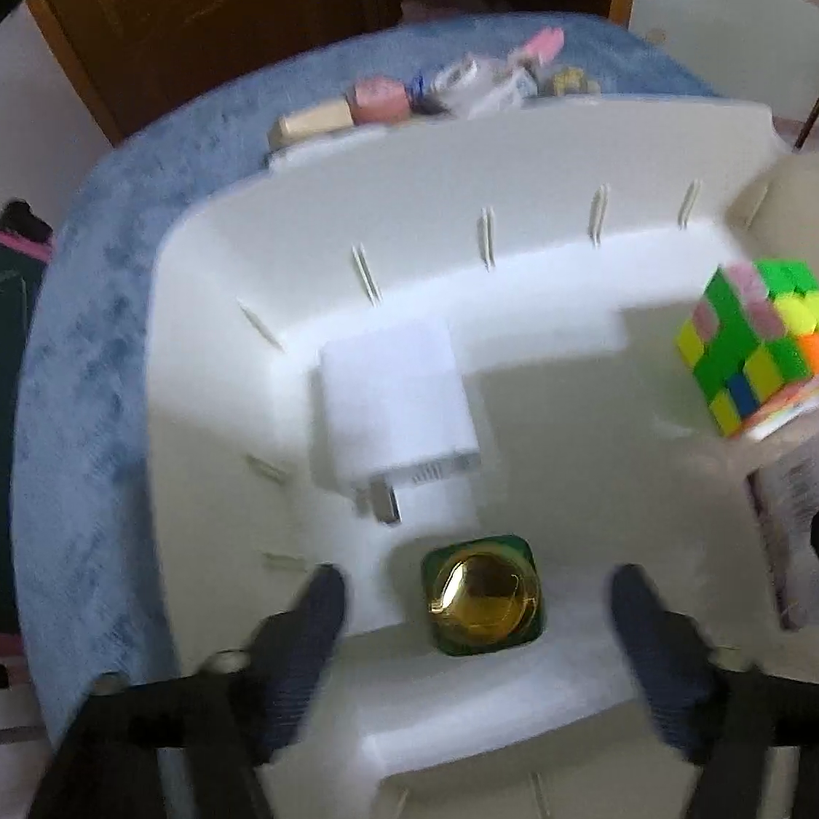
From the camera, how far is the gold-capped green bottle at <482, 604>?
0.122 m
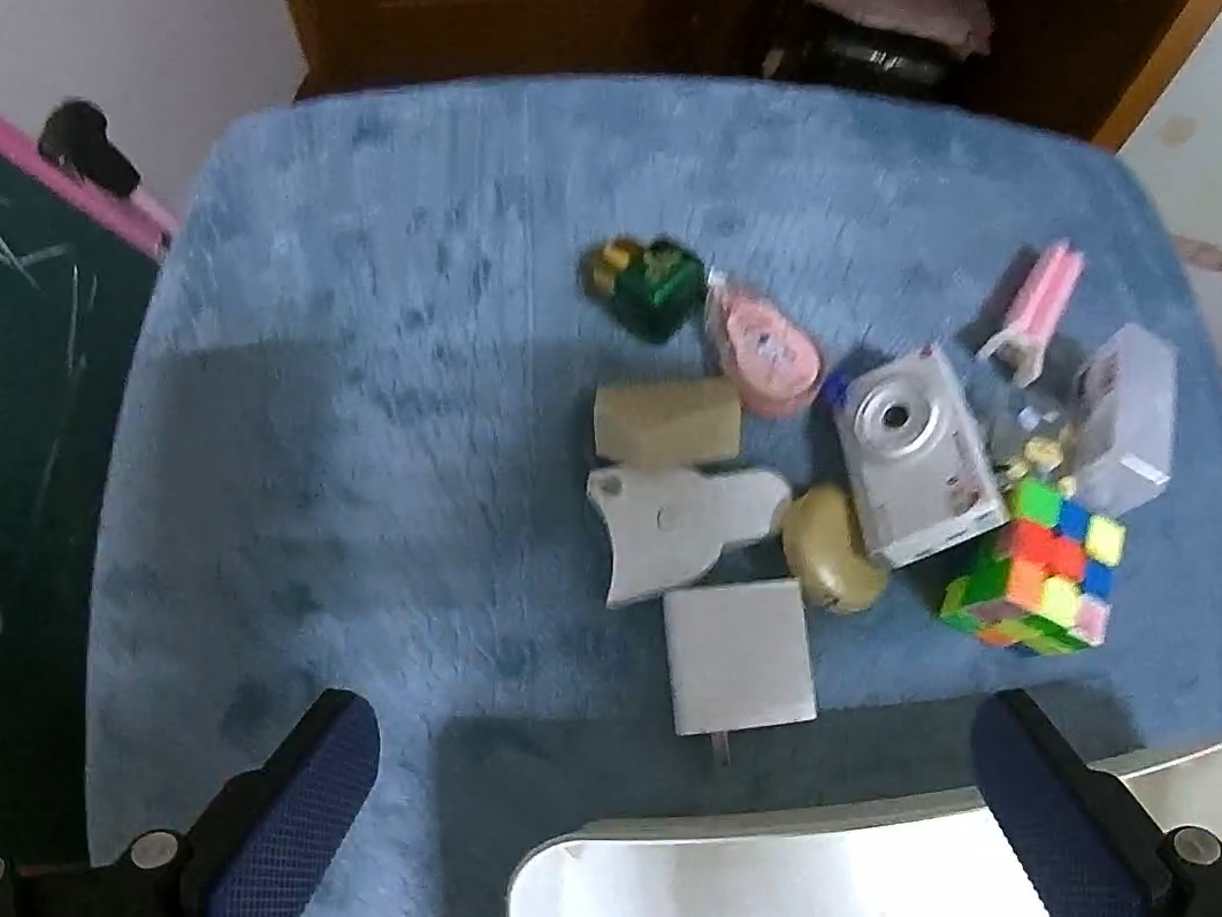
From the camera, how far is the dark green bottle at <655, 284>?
0.283 m
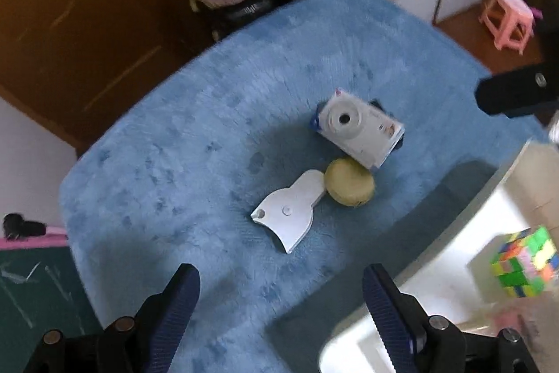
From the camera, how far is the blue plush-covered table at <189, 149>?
0.322 m
